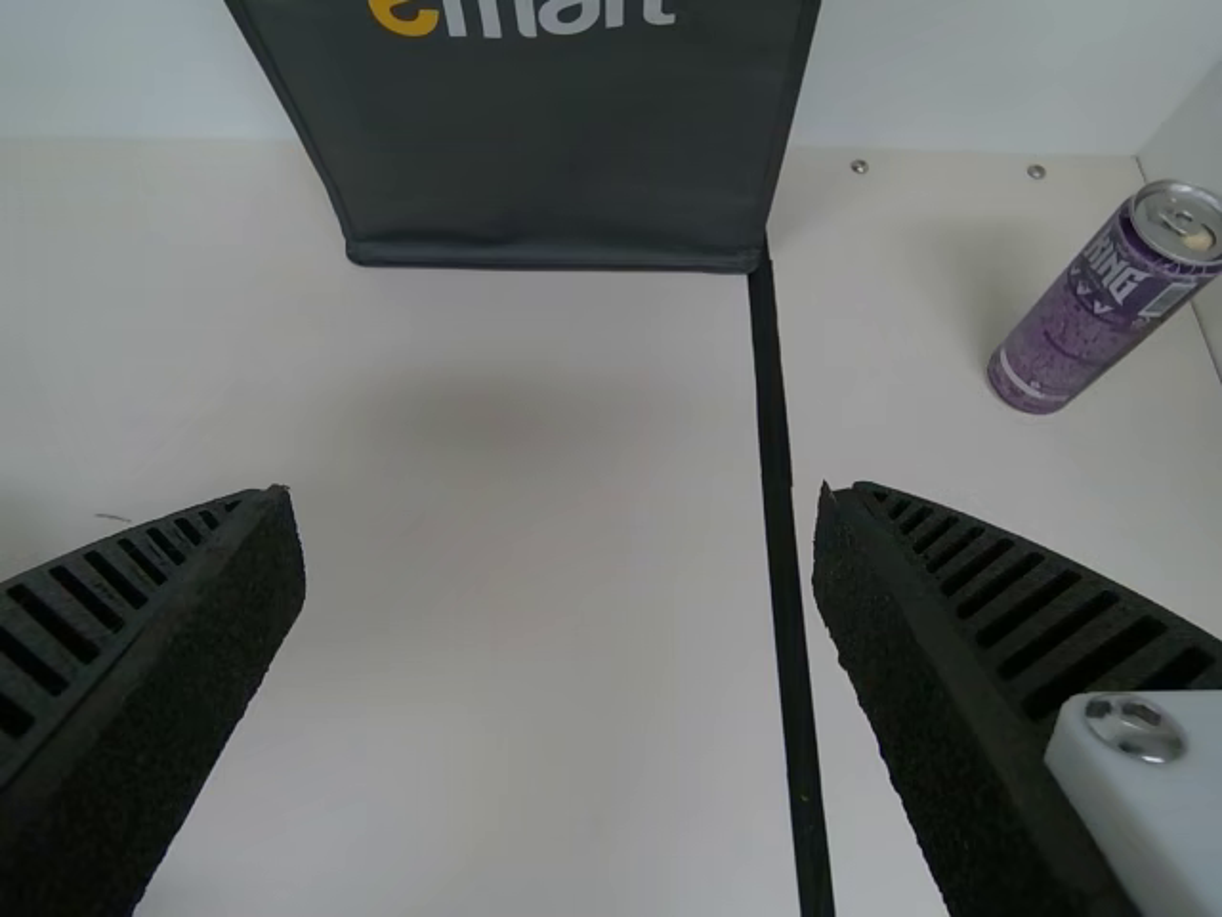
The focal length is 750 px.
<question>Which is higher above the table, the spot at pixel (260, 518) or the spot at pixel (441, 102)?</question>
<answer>spot at pixel (260, 518)</answer>
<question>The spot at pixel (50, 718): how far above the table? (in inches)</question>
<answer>14.2</answer>
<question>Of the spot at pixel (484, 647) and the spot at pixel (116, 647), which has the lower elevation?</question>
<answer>spot at pixel (484, 647)</answer>
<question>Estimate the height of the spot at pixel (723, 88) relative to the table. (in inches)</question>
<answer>5.7</answer>
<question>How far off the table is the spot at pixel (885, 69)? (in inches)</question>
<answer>2.7</answer>
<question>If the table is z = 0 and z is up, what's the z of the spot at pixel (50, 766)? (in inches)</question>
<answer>14.3</answer>
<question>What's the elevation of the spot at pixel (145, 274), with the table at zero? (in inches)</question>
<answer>0.0</answer>
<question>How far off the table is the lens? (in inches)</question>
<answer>17.0</answer>
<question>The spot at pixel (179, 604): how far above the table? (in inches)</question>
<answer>13.7</answer>
